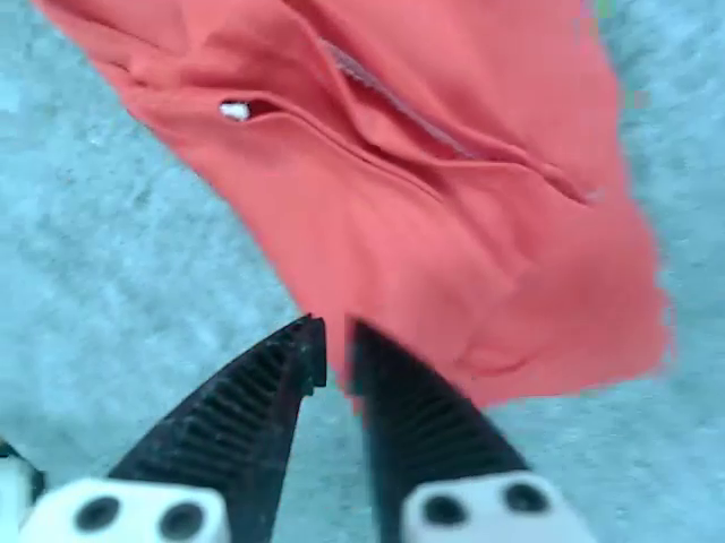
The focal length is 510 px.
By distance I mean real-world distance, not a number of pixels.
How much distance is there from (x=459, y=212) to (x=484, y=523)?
0.110 m

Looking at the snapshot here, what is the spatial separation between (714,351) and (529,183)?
111 millimetres

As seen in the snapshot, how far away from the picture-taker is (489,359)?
7.39 inches

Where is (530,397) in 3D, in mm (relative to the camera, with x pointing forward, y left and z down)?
(214, -72, 55)

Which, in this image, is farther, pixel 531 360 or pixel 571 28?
pixel 531 360

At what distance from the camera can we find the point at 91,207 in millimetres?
184

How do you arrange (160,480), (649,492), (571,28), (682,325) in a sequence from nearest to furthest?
(160,480) → (571,28) → (682,325) → (649,492)

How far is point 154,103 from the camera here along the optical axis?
152 mm

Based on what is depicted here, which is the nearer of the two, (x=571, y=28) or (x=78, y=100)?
(x=571, y=28)

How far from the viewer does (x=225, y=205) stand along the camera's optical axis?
18.0cm

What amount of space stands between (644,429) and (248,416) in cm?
19.3

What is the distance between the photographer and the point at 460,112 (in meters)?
0.152

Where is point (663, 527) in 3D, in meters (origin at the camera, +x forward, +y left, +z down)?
(0.250, -0.150, 0.128)

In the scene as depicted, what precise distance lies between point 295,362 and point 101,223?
113 millimetres

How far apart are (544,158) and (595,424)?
126mm

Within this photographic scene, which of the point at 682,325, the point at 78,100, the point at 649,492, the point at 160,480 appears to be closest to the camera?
the point at 160,480

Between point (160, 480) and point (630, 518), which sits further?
point (630, 518)

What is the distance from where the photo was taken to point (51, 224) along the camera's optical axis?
0.617 feet

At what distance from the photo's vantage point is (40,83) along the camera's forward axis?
0.165 m

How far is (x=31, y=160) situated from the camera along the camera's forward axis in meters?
0.177

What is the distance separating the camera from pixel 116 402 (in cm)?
22.7

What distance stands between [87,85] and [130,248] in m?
0.057

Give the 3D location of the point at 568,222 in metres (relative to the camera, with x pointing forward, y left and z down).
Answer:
(0.165, -0.067, -0.014)
